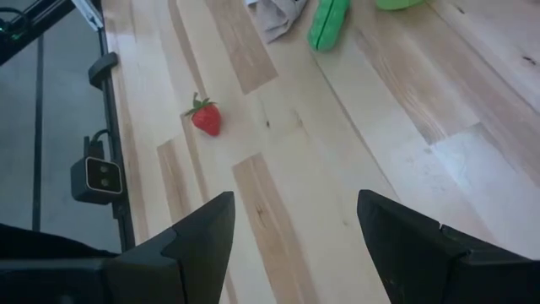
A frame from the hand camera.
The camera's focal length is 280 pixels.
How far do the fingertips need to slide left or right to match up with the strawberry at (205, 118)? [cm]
left: 8.3 cm
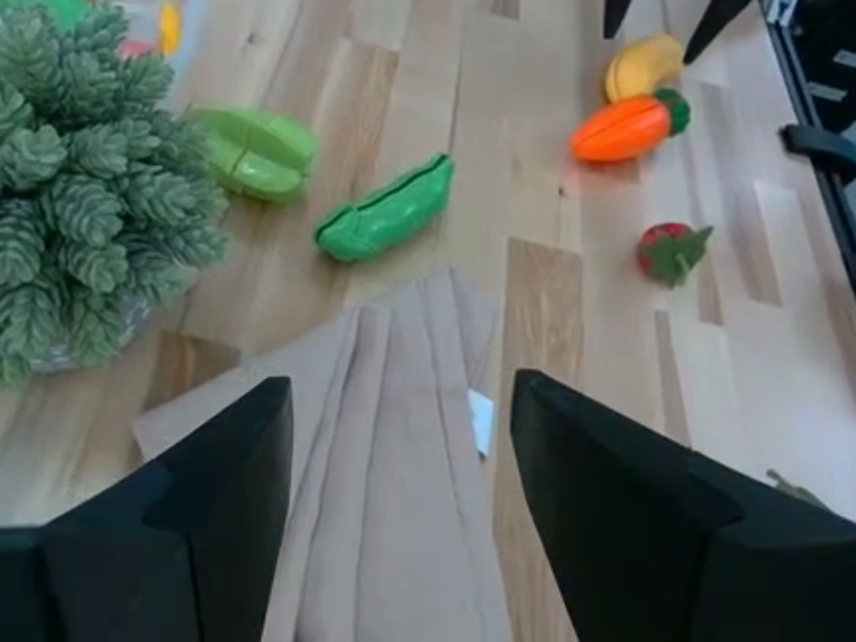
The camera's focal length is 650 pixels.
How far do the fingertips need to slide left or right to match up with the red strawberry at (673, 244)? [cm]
right: 18.0 cm
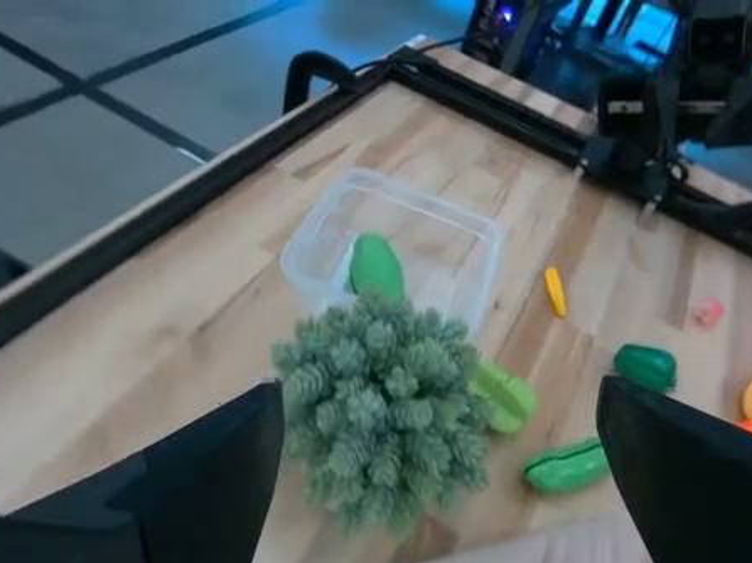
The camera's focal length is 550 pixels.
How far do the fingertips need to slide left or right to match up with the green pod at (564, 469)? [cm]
right: 12.3 cm
